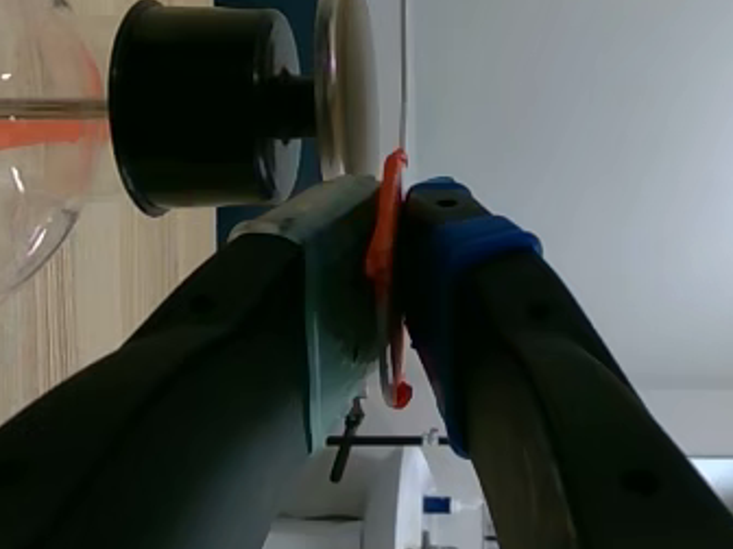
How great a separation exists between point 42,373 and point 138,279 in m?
0.101

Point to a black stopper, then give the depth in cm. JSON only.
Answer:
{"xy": [201, 103], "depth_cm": 14.5}

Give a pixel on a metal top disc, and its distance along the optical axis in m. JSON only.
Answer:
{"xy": [345, 81], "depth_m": 0.140}

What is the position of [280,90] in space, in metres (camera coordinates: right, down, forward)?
(-0.015, -0.032, 0.148)

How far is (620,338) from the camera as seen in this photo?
2250 mm

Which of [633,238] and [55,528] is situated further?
[633,238]

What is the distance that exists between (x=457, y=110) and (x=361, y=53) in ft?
4.401

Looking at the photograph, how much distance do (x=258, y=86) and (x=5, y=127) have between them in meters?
0.042

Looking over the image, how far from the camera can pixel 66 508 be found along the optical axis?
6.6 centimetres

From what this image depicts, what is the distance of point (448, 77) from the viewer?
1.377 m

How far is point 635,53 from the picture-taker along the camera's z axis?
4.195ft

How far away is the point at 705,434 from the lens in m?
2.514

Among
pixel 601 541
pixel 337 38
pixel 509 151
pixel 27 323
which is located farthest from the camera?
pixel 509 151

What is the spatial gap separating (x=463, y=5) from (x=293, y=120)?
1.153m

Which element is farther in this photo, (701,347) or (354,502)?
(354,502)

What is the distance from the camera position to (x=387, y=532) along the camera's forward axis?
223.6 centimetres

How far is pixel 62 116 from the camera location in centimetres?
14.8

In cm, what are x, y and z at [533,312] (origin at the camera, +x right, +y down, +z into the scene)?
(1.8, 0.4, 9.4)

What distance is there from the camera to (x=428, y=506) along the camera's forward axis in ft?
8.321
